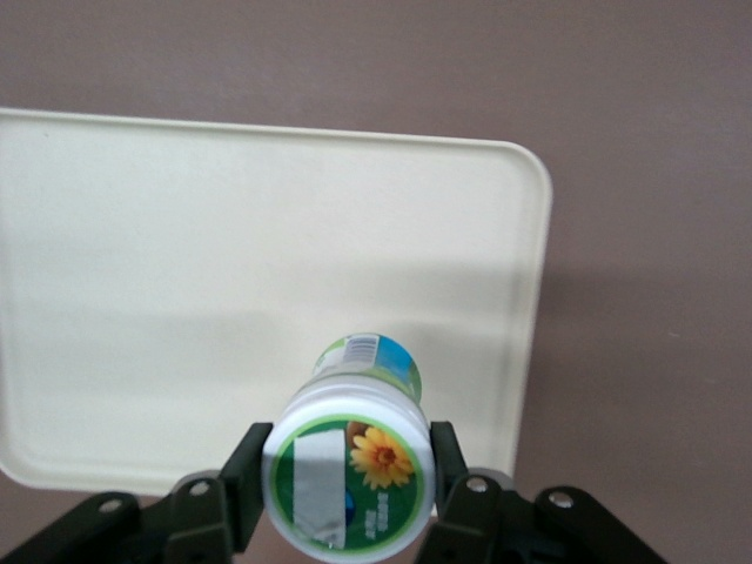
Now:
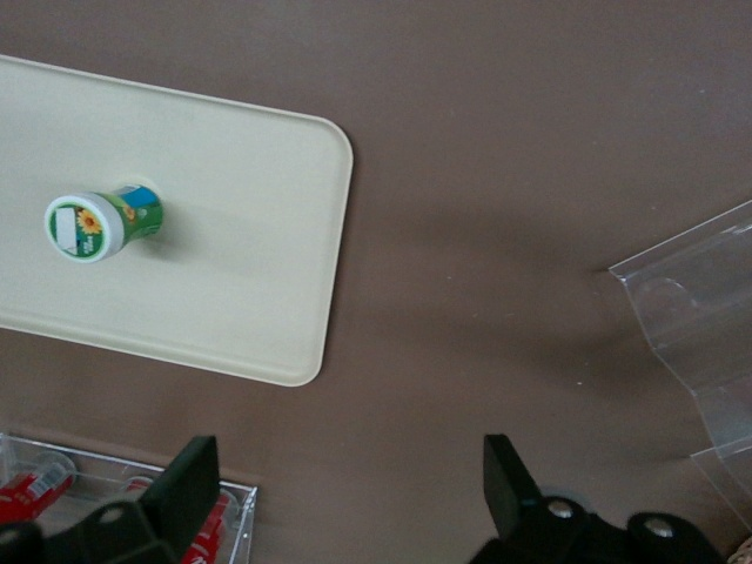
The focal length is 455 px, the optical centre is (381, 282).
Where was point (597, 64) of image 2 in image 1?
out of view
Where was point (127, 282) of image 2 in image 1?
[227, 400]
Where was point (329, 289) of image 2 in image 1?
[511, 373]
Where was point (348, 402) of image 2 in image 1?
hidden
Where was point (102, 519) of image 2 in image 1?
on the gripper
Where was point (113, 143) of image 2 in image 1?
[208, 215]
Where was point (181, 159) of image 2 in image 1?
[303, 223]
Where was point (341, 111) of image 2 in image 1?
[519, 135]
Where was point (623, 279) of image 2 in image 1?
out of view
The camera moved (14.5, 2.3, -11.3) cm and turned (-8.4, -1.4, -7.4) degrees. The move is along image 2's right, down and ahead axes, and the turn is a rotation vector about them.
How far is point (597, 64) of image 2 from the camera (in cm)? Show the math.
Match in image 1: out of view, so can't triangulate
Depth by eye ≈ 36.0 cm
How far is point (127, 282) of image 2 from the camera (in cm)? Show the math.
Match in image 1: (227, 400)
Lens distortion: small
Corrected for the turn = (227, 400) rotated by (8.4, 1.4, 7.4) degrees = (233, 311)
Parallax in x = 233 − 127 = 106 px
Pixels from centre = 233 − 381 = -148 px
Depth = (focal length × move right − pixels from centre × move ahead) ÷ parallax = (455 × 14.5 − (-148) × (-11.3)) ÷ 106 = (6597.5 − 1672.4) ÷ 106 = 4925.1 ÷ 106 = 46.5 cm
